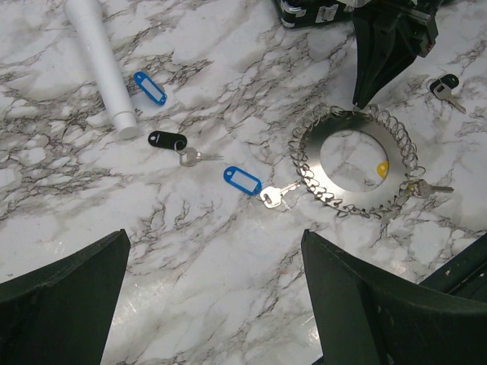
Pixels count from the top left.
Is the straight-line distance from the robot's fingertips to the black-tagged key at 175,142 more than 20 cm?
yes

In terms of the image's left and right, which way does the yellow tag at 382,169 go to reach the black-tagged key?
left

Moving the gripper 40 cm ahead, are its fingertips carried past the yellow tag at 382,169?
yes

